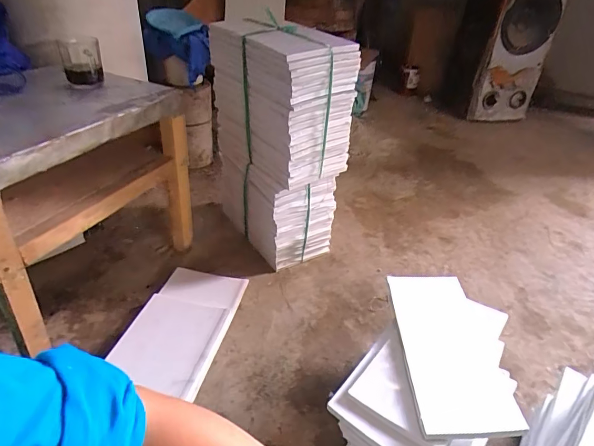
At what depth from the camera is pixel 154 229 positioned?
104.2 centimetres

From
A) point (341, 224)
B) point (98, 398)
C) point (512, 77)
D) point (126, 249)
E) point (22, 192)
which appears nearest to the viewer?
point (98, 398)

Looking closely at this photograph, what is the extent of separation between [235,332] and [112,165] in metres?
0.419

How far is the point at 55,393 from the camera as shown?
0.219m

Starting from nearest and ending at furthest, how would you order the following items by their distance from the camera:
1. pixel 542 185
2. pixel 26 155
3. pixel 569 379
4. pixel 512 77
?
pixel 26 155 → pixel 569 379 → pixel 542 185 → pixel 512 77

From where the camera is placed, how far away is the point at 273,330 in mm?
783

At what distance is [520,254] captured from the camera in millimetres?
1031

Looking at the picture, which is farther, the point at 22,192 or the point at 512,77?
the point at 512,77

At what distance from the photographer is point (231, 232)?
105.5 cm

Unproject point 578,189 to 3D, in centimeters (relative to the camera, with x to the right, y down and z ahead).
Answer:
(99.3, -12.0, 139.4)

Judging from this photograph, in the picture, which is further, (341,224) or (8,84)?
(341,224)

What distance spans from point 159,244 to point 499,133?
1.561m

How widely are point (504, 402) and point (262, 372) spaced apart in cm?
38.8

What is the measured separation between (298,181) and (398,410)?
0.447 metres

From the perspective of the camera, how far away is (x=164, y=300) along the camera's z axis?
79.2cm

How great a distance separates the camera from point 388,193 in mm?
1248

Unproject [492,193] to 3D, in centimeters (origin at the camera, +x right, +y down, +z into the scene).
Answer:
(63.4, -9.6, 127.8)

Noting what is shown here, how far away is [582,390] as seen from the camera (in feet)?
1.888

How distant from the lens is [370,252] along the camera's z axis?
1.011 meters

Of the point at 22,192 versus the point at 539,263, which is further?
the point at 539,263

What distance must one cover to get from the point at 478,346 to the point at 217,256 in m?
0.589

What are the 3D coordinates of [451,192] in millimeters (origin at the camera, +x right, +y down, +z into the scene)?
(508, -101, 1296)

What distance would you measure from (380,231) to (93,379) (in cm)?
92.0
